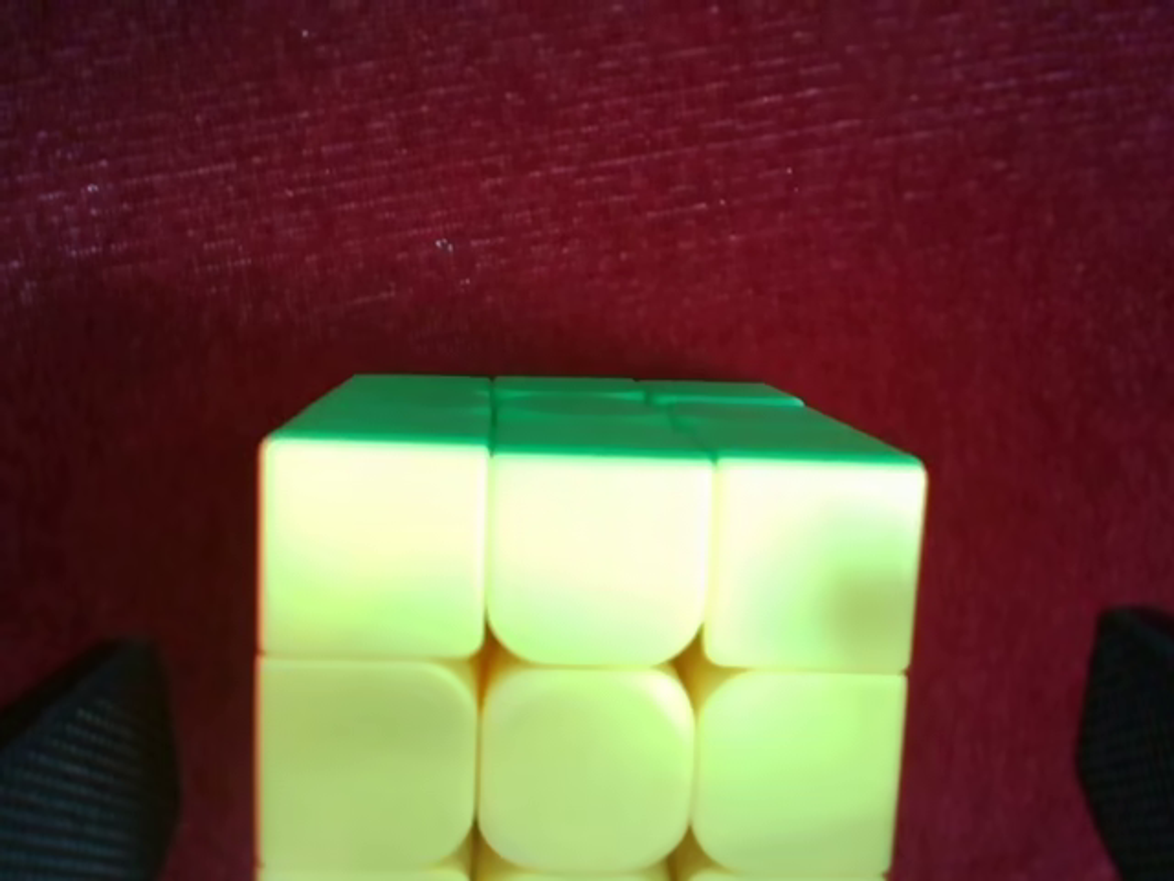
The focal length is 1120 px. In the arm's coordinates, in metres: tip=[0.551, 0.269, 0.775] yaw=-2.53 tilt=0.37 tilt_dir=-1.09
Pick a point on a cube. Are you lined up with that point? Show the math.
Cube: at (587, 643)
Going straight down, the gripper lands at: (626, 702)
Offset right in the picture ≈ -0.005 m
Offset up in the picture ≈ 0.011 m
Picture right, in the arm's axes = (cos(yaw), sin(yaw)) = (cos(-2.53), sin(-2.53)) = (-0.819, -0.574)
Picture up, in the arm's axes = (-sin(yaw), cos(yaw)) = (0.574, -0.819)
Move = offset right × picture right + offset up × picture up = -0.005 × (-0.819, -0.574) + 0.011 × (0.574, -0.819) = (0.010, -0.006) m
Target = tip + move = (0.551, 0.269) + (0.010, -0.006) = (0.561, 0.263) m
Distance to move = √(0.010² + (-0.006)²) = 0.012 m
Lined up (within 0.02 m)? 0.012 < 0.02, so yes
